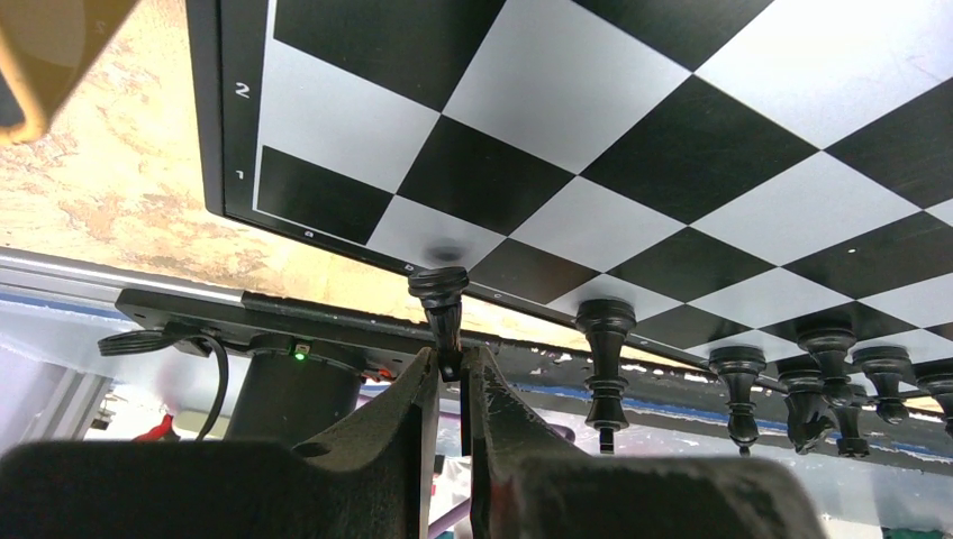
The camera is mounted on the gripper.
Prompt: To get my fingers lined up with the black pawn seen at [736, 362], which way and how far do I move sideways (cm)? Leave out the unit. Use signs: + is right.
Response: +10.0

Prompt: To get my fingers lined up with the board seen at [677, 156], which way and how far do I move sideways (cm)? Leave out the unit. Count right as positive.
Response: +4.5

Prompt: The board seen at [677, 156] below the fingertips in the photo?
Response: no

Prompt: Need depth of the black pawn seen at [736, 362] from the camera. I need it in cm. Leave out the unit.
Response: 17.5

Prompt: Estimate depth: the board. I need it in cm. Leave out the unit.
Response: 9.4

